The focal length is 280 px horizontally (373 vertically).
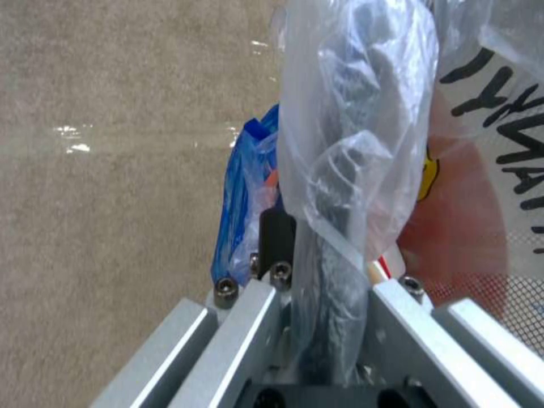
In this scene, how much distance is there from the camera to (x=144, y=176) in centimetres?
44.4

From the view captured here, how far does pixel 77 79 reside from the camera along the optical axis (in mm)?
469

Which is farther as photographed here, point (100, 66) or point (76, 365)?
point (100, 66)

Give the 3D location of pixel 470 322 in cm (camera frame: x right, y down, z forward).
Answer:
(5.3, 2.4, 7.4)

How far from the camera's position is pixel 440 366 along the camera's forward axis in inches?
2.45

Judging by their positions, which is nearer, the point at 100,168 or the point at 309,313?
the point at 309,313

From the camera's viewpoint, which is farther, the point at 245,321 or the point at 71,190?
the point at 71,190

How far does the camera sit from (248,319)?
3.06 inches

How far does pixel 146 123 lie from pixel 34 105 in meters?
0.166

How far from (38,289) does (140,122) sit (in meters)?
0.235

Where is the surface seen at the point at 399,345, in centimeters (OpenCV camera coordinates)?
(3.5, 2.9, 7.5)

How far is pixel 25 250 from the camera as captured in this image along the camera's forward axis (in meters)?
0.367

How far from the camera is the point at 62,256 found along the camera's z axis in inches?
14.83

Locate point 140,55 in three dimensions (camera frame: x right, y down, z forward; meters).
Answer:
(-0.248, -0.210, 0.520)

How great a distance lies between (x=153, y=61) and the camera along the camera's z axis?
0.523 metres

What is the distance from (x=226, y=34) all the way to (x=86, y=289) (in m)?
0.463

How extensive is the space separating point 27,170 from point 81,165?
0.068 metres

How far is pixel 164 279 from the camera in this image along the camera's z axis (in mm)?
405

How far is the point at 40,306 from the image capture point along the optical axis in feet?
1.157

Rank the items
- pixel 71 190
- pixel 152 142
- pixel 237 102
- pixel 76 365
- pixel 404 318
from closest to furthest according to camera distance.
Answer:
pixel 404 318, pixel 76 365, pixel 71 190, pixel 152 142, pixel 237 102

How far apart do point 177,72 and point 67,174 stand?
0.764 ft

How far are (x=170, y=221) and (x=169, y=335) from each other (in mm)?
383

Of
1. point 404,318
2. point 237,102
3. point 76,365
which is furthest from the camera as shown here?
point 237,102
